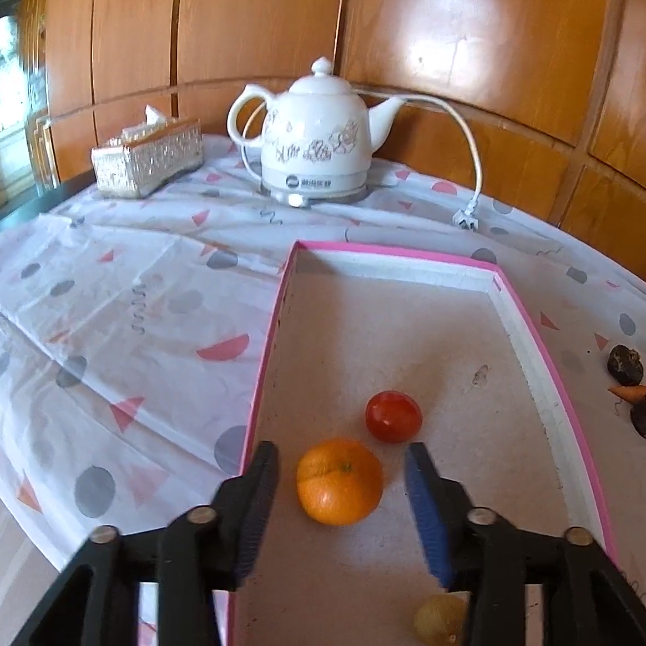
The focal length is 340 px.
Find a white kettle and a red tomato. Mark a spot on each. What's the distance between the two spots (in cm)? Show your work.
White kettle: pixel (319, 140), depth ≈ 34.0 cm
Red tomato: pixel (393, 415), depth ≈ 17.6 cm
Offset across the image ≈ 29.2 cm
Depth offset = 34.0 - 17.6 = 16.4 cm
Total distance = √(offset across the image² + depth offset²) = √(29.2² + 16.4²) = 33.5 cm
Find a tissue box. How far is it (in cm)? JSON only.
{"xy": [146, 155], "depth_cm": 38.4}
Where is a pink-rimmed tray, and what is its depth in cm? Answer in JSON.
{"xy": [362, 320], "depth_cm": 25.5}
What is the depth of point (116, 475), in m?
0.15
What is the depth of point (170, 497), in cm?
15.3
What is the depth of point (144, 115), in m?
0.55
